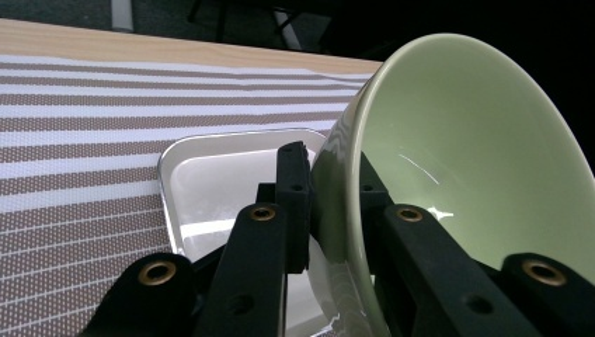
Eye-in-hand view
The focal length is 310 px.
When the point at (214, 159) and the point at (270, 225) are compared by distance to the camera, the closer is the point at (270, 225).
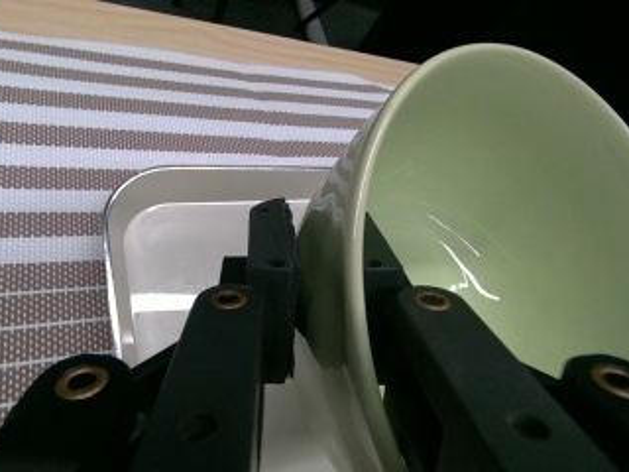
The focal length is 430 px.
When the point at (187, 115) and the point at (56, 229) are compared by distance to the camera, the closer is the point at (56, 229).
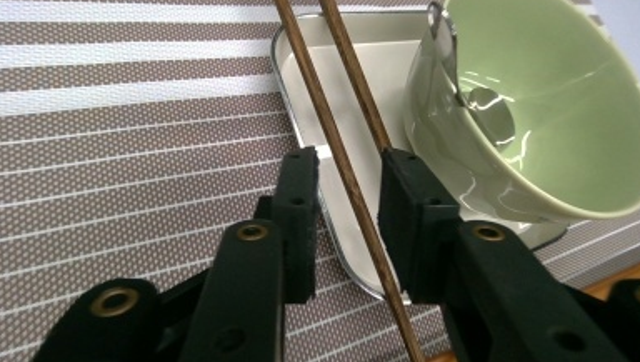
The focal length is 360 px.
When the point at (354, 67) and the point at (537, 155) are compared by distance to the camera, the closer is the point at (354, 67).
